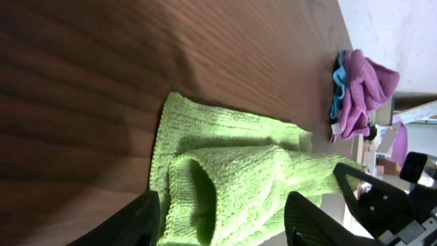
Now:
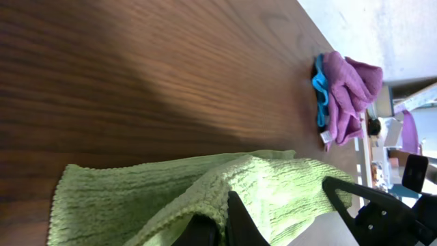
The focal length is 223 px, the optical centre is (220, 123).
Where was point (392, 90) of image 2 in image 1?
[395, 101]
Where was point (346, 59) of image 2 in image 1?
[366, 59]
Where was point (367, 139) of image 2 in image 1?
[361, 143]
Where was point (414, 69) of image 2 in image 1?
[420, 83]
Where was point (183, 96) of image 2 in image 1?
[247, 56]
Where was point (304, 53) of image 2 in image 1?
[331, 45]
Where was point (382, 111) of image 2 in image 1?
[381, 118]
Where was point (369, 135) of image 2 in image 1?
[364, 139]
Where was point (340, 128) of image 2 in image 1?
[349, 123]
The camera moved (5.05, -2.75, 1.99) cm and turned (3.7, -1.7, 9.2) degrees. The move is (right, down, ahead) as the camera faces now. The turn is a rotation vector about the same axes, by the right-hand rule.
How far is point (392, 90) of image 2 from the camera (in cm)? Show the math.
Same point in image 1: (395, 101)
Lens distortion: small
With the camera's turn undone = (395, 101) rotated by (-3.7, 1.7, -9.2) degrees = (400, 86)
Parallax in x = 400 - 392 = 8 px, too small to triangulate
Depth by eye ≈ 134.5 cm
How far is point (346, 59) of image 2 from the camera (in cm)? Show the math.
Same point in image 1: (366, 59)
Lens distortion: small
With the camera's turn undone = (366, 59) rotated by (-3.7, 1.7, -9.2) degrees = (362, 50)
Parallax in x = 362 - 346 = 16 px
Pixels from centre = 362 - 220 = 142 px
Depth = (focal length × move right - pixels from centre × move ahead) / parallax = (223 × 5.05 - 142 × 1.99) / 16 = (1126.15 - 282.58) / 16 = 843.57 / 16 = 52.7 cm
